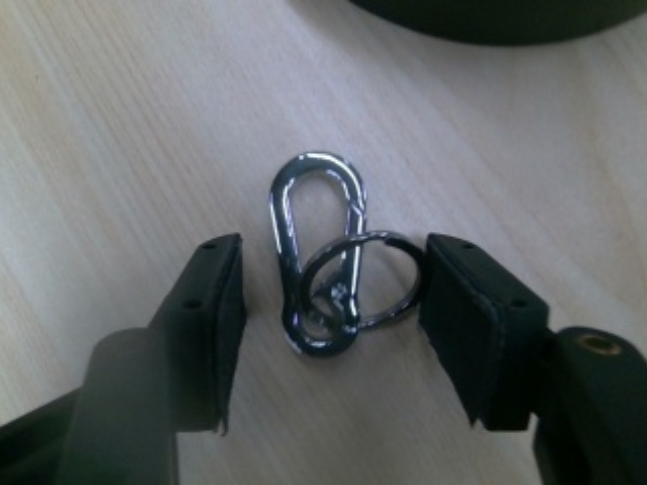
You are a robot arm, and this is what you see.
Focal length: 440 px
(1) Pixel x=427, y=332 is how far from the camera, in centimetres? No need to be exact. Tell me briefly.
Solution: About 10cm from the camera.
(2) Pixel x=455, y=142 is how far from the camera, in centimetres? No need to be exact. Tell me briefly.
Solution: About 11cm from the camera.
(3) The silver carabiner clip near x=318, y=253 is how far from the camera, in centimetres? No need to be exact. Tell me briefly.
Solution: About 10cm from the camera.
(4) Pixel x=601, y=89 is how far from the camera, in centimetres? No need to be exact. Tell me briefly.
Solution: About 12cm from the camera.
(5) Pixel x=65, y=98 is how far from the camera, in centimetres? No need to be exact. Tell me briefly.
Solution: About 11cm from the camera.
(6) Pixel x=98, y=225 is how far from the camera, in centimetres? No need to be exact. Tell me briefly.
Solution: About 11cm from the camera.
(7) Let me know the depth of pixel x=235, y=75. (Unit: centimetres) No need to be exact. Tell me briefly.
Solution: Its depth is about 11cm.
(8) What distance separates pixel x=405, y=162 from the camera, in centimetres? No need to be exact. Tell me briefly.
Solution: About 11cm from the camera.
